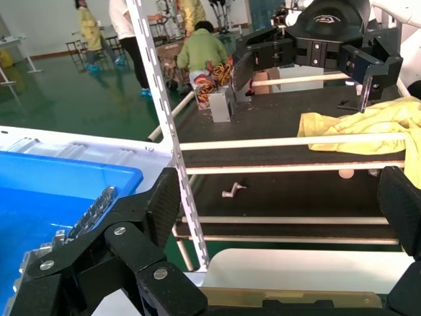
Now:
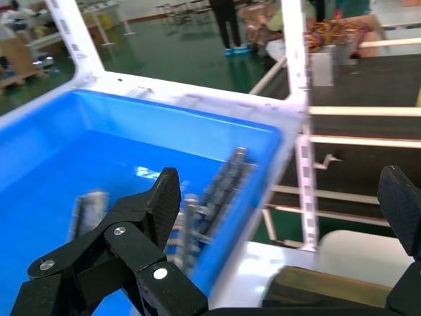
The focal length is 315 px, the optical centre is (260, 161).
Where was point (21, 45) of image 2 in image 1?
out of view
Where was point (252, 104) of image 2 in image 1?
[133, 148]
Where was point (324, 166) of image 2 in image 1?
[231, 194]
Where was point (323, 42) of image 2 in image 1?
[219, 84]
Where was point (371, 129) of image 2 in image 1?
[259, 158]
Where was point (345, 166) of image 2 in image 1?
[249, 192]
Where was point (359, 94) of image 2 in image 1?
[252, 127]
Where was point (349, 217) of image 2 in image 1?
[253, 238]
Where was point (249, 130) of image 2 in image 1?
[115, 172]
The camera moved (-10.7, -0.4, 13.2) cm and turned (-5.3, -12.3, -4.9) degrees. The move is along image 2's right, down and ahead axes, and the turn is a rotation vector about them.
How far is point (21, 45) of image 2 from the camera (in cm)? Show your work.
Match in image 1: out of view, so can't triangulate
Depth by eye ≈ 420.7 cm
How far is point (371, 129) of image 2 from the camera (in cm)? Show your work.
Match in image 1: (259, 158)
Lens distortion: small
Corrected for the turn = (259, 158) rotated by (5.3, 12.3, 4.9) degrees = (329, 131)
Disparity in x = 329 − 371 = -42 px
Pixels from centre = 329 − 260 = 69 px
Depth = (focal length × move right − pixels from centre × move ahead) ÷ disparity = (315 × (-10.7) − 69 × 13.2) ÷ (-42) = (-3370.5 − 910.8) ÷ (-42) = -4281.3 ÷ (-42) = 101.9 cm
